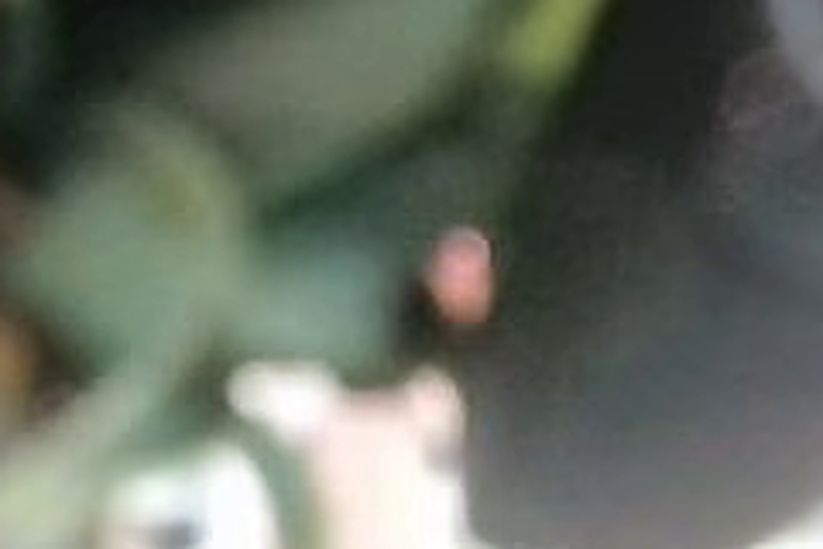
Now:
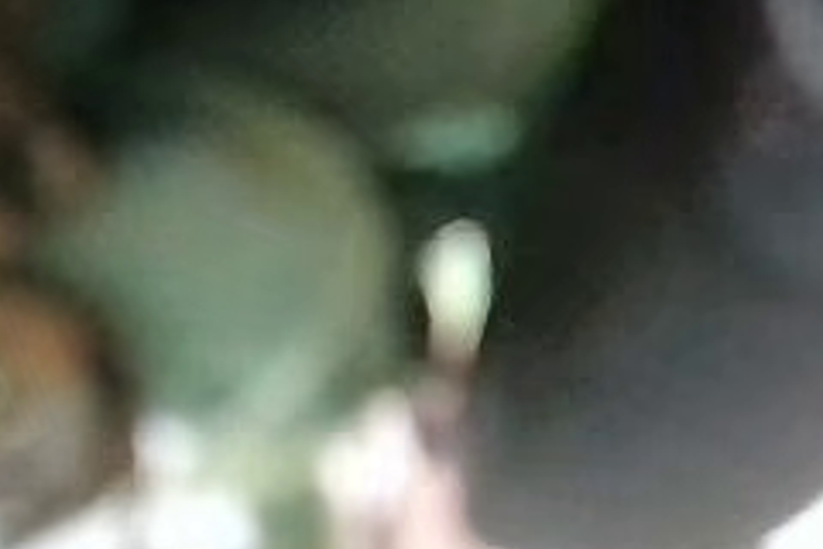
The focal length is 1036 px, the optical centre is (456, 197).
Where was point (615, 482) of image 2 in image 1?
on the gripper
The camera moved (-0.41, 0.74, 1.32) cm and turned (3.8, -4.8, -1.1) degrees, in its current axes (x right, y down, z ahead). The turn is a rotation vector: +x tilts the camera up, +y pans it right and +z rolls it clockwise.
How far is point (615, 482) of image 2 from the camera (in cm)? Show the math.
Same point in image 1: it moves with the camera, so can't triangulate
Depth by eye ≈ 8.2 cm
